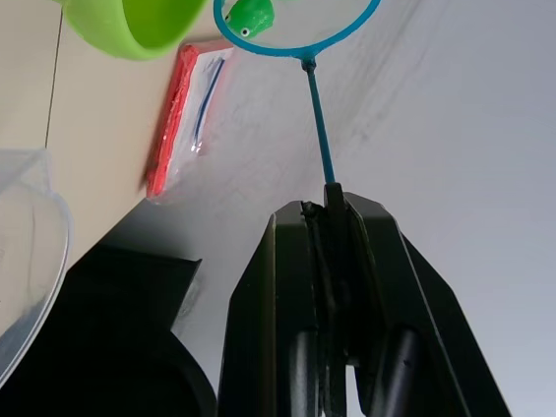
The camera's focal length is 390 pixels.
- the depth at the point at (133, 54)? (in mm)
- 150 millimeters.
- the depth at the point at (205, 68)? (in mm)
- 476 millimeters.
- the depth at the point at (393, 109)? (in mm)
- 628 millimeters.
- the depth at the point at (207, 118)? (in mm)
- 691 millimeters.
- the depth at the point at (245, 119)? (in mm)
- 690 millimeters.
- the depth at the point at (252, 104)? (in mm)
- 677 millimeters.
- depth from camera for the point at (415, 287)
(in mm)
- 64 millimeters.
